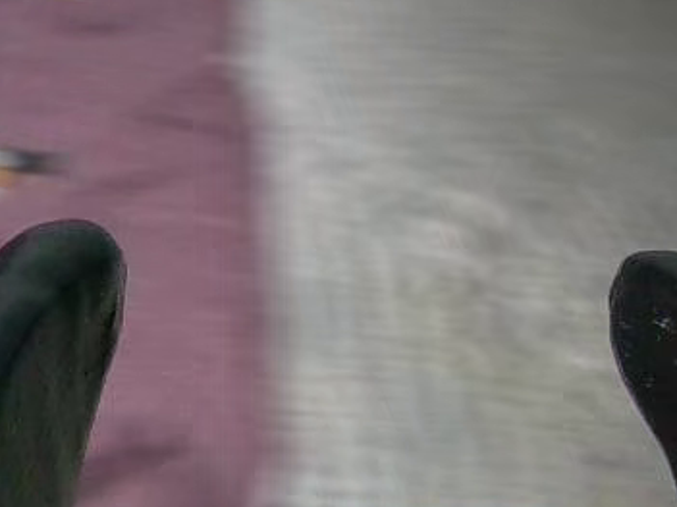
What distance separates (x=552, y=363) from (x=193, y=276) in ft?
0.903

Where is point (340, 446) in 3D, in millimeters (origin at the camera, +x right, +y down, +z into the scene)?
(1, 122, 504)

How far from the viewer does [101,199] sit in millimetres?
638

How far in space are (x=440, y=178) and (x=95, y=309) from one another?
0.721 meters

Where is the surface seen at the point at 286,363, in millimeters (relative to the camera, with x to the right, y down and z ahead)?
(-37, 76, 554)

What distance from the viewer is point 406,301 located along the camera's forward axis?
631 millimetres

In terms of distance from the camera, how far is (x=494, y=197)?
78.1 centimetres

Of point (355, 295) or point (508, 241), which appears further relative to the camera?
point (508, 241)

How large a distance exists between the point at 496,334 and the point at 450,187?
0.698ft

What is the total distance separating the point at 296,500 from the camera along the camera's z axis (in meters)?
0.465

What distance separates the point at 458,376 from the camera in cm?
57.2

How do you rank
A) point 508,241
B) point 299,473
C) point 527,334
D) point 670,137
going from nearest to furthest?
point 299,473 < point 527,334 < point 508,241 < point 670,137

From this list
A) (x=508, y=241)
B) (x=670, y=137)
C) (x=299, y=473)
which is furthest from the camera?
(x=670, y=137)

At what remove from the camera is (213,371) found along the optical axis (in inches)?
19.41

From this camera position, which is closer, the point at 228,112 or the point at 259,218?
the point at 259,218

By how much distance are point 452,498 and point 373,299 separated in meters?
0.183

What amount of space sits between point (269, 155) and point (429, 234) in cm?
18.2

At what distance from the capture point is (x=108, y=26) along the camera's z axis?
0.896m

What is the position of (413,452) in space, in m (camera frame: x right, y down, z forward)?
(0.048, 0.127, 0.511)

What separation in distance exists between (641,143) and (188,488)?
0.733 meters

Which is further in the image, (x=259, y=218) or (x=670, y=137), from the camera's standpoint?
(x=670, y=137)

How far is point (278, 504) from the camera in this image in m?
0.448

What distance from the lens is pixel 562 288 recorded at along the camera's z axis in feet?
2.231
